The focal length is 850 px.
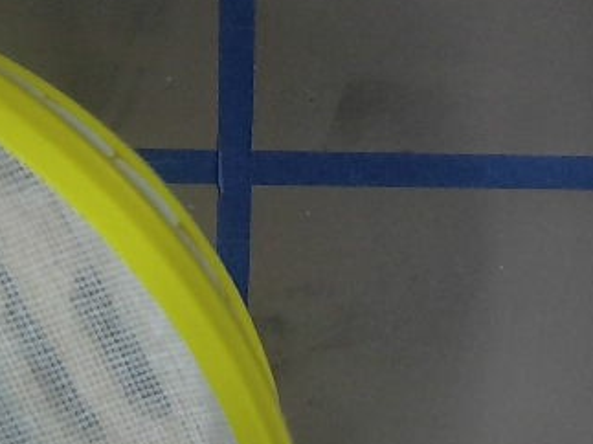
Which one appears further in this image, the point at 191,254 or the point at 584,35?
the point at 584,35

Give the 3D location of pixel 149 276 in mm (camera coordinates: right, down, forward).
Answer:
(-21, 8, 120)

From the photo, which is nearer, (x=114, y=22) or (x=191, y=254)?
(x=191, y=254)

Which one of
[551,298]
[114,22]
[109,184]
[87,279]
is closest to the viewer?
[109,184]

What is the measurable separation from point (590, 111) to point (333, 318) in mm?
98

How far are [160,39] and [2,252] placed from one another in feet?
0.355

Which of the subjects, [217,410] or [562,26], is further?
[562,26]

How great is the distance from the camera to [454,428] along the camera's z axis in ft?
0.881

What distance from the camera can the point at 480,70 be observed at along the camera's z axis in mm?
255

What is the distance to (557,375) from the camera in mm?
270

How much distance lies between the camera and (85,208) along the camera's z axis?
0.117 m

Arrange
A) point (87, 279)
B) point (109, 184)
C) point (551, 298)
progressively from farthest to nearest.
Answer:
point (551, 298) > point (87, 279) > point (109, 184)

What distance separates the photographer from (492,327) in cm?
26.6

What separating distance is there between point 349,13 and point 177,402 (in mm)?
136

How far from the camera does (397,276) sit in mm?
260

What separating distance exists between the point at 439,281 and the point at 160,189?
0.460 feet

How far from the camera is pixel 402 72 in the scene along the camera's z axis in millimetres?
252

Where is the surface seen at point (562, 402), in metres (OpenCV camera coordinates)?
(0.084, 0.057, 0.272)

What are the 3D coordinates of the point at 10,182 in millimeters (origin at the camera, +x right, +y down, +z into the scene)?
(-51, -7, 148)

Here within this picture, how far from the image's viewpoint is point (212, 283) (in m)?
0.129

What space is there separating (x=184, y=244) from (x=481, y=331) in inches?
6.33

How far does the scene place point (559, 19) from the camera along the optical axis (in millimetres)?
256
